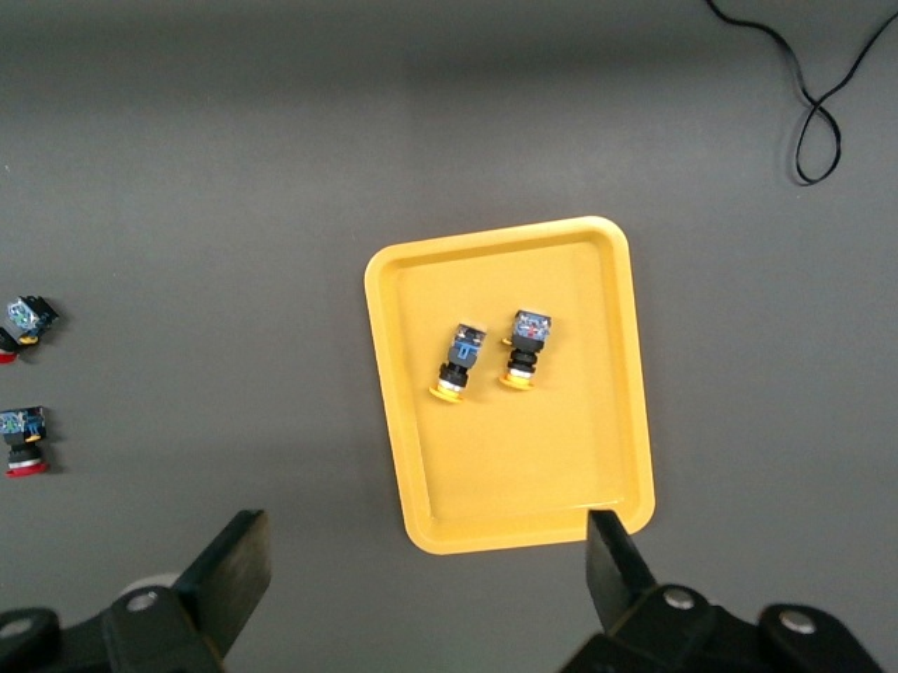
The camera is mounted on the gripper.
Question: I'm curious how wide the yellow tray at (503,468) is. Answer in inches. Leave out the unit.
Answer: 10.5

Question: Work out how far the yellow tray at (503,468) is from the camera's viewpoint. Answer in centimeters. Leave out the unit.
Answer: 59.8

